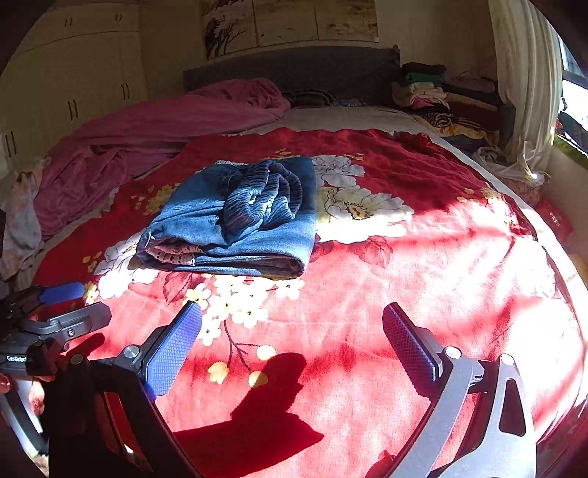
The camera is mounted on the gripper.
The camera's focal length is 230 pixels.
**Estimate, in the real 3D scene, the distance from the point at 409,164 to the point at 484,224. (Unit: cm) Digits only.**
21.1

**Which one's further back, the point at 359,122 or the point at 309,115?**
point at 309,115

**Does the point at 409,164 lie farther from the camera than the point at 185,412? Write 1 for yes and 0 for no.**
1

**How far does the camera sit from the point at 484,224? (Unit: cm) Digits only.**
21.1

**what is distance between the point at 359,122 and the point at 309,115
(Unit: cm) Digits only.**
35.4

